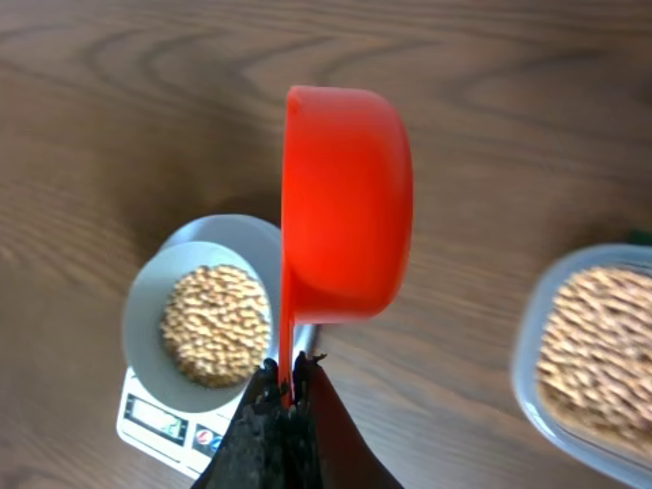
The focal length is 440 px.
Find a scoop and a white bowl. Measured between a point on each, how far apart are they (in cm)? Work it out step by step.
Scoop: at (348, 165), depth ≈ 9.2 cm
White bowl: at (175, 391), depth ≈ 32.3 cm
Offset across the image ≈ 15.4 cm
Depth offset = 32.3 − 9.2 = 23.1 cm
Distance = √(offset across the image² + depth offset²) = √(15.4² + 23.1²) = 27.8 cm
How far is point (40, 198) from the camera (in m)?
0.496
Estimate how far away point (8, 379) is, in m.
0.474
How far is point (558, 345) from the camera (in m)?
0.248
